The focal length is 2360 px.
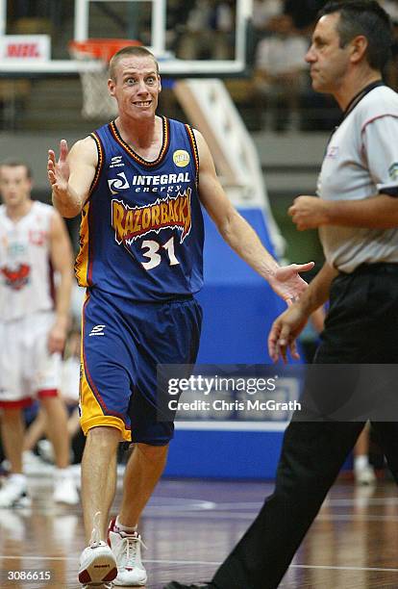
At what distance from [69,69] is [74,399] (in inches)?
145

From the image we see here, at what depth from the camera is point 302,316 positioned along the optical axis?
8445mm

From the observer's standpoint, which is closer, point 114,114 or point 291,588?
point 291,588

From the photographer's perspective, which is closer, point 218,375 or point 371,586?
point 371,586

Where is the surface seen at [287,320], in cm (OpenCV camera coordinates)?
(32, 9, 844)

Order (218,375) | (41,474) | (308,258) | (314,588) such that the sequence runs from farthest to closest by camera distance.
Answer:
(308,258)
(41,474)
(218,375)
(314,588)

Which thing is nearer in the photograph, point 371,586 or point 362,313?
point 362,313

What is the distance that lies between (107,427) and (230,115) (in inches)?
721

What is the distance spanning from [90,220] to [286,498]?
258 centimetres

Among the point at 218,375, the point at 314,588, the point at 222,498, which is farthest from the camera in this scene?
the point at 222,498

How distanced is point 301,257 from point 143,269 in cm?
3514

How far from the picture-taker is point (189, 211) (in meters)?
10.4

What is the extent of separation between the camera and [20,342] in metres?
18.0

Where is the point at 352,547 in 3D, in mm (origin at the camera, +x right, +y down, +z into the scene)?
(820, 1350, 12602)

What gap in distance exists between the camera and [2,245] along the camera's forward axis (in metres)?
18.0

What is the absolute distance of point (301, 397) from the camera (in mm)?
8180

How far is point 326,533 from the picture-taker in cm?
1388

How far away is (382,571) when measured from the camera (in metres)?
10.7

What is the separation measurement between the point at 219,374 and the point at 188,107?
36.9 ft

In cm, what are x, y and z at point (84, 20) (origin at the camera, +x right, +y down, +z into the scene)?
(-114, -271, 2333)

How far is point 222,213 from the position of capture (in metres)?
10.5

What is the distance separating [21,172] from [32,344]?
1312 millimetres

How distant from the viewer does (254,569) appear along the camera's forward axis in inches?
311
